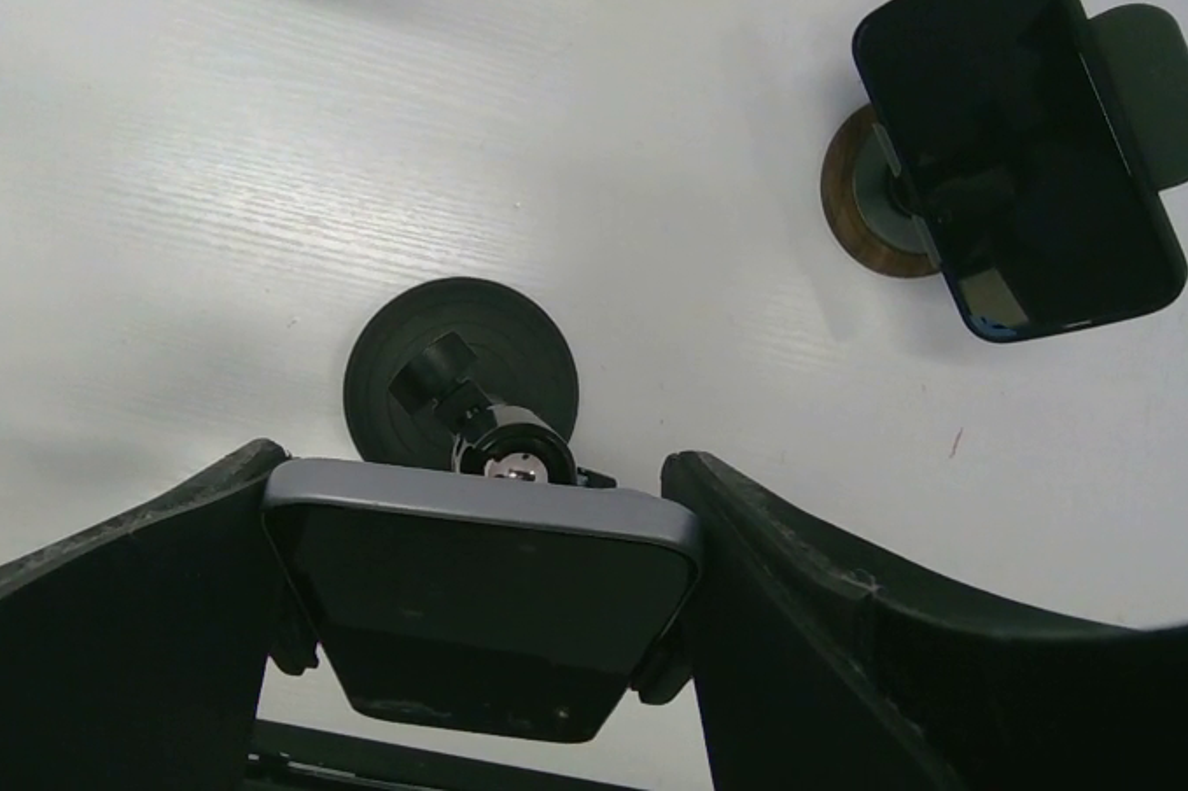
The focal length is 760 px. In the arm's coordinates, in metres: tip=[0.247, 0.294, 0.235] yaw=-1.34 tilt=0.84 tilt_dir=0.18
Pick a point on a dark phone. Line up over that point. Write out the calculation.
Dark phone: pixel (980, 63)
Going straight down, the gripper lands at: (480, 459)
Error right in the image ≈ 0.199 m
Error up in the image ≈ 0.133 m
Image right, in the arm's axes = (cos(yaw), sin(yaw)) = (cos(-1.34), sin(-1.34)) = (0.229, -0.973)
Image up, in the arm's axes = (-sin(yaw), cos(yaw)) = (0.973, 0.229)
Move = error right · image right + error up · image up = 0.199 · (0.229, -0.973) + 0.133 · (0.973, 0.229) = (0.175, -0.163) m
Goal = tip + move = (0.247, 0.294) + (0.175, -0.163) = (0.422, 0.131) m
Distance to move = √(0.175² + (-0.163)²) = 0.239 m
Lined up before moving (within 0.02 m)? 0.239 ≥ 0.02, so no
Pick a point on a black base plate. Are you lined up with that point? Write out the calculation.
Black base plate: pixel (469, 308)
Going straight down, the gripper lands at: (480, 459)
Error right in the image ≈ 0.005 m
Error up in the image ≈ 0.040 m
Image right, in the arm's axes = (cos(yaw), sin(yaw)) = (cos(-1.34), sin(-1.34)) = (0.229, -0.973)
Image up, in the arm's axes = (-sin(yaw), cos(yaw)) = (0.973, 0.229)
Move = error right · image right + error up · image up = 0.005 · (0.229, -0.973) + 0.040 · (0.973, 0.229) = (0.040, 0.004) m
Goal = tip + move = (0.247, 0.294) + (0.040, 0.004) = (0.287, 0.298) m
Distance to move = √(0.040² + 0.004²) = 0.040 m
Lined up (within 0.02 m)? 0.040 ≥ 0.02, so no
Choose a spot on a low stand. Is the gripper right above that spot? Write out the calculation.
Low stand: pixel (882, 238)
Going straight down, the gripper lands at: (480, 459)
Error right in the image ≈ 0.211 m
Error up in the image ≈ 0.078 m
Image right, in the arm's axes = (cos(yaw), sin(yaw)) = (cos(-1.34), sin(-1.34)) = (0.229, -0.973)
Image up, in the arm's axes = (-sin(yaw), cos(yaw)) = (0.973, 0.229)
Move = error right · image right + error up · image up = 0.211 · (0.229, -0.973) + 0.078 · (0.973, 0.229) = (0.124, -0.187) m
Goal = tip + move = (0.247, 0.294) + (0.124, -0.187) = (0.371, 0.107) m
Distance to move = √(0.124² + (-0.187)²) = 0.224 m
Lined up (within 0.02 m)? 0.224 ≥ 0.02, so no
